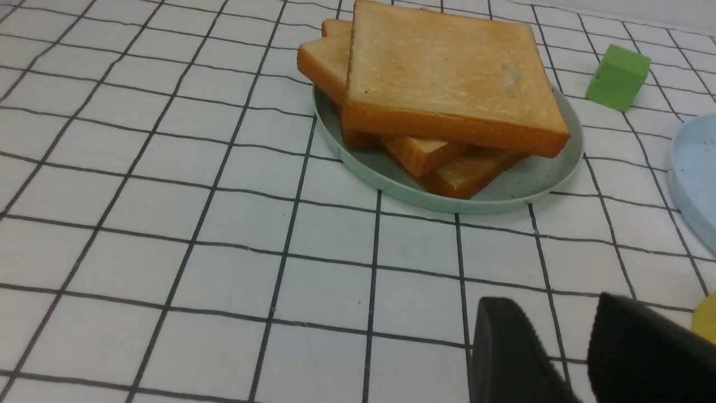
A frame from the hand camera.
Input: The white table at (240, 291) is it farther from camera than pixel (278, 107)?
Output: no
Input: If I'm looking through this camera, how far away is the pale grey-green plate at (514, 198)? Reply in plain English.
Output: The depth is 30.1 cm.
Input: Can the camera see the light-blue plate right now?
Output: yes
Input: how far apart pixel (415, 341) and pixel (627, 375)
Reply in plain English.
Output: Roughly 14.9 cm.
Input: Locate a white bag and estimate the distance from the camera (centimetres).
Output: I don't see any white bag in this image.
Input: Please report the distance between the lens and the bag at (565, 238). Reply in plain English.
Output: This photo doesn't show any bag.
